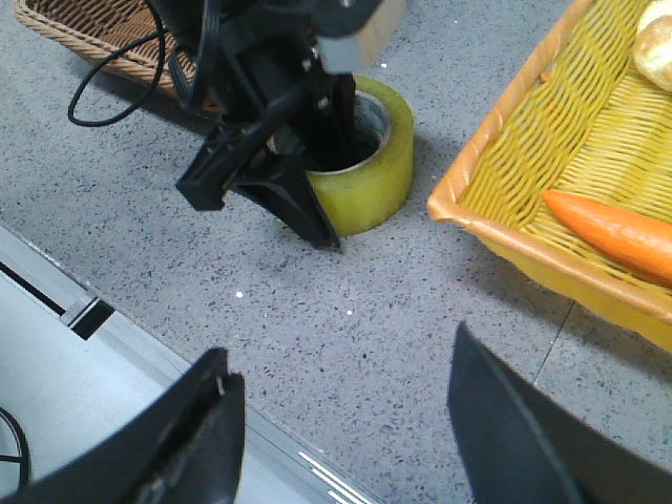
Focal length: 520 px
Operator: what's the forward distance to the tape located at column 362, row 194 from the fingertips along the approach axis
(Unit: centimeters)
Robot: Roughly 21.2 cm.
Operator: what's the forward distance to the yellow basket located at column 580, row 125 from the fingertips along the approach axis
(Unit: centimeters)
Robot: Roughly 26.4 cm.
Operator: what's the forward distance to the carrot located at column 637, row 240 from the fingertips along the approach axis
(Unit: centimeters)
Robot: Roughly 16.3 cm.
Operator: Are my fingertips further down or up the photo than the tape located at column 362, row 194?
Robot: The fingertips are further down in the photo.
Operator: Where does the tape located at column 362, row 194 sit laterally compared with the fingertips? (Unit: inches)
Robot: Approximately 0.6 in right.
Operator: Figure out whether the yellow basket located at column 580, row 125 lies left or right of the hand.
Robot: Right, judging by the image.
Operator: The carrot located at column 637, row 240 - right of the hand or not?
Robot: yes
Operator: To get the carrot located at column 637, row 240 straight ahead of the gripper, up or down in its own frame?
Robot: Shift down.
